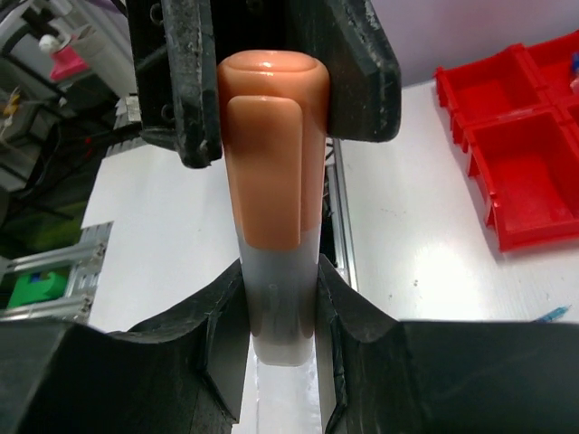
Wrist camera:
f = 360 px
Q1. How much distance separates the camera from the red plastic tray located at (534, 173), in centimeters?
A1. 52.5 cm

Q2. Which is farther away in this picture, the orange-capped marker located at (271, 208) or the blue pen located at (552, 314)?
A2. the blue pen

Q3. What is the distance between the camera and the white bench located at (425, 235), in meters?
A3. 0.537 m

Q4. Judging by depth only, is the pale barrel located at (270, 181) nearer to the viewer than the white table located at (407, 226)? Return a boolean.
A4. true

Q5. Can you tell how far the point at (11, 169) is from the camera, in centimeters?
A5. 232.8 cm

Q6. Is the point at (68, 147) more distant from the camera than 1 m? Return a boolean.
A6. true

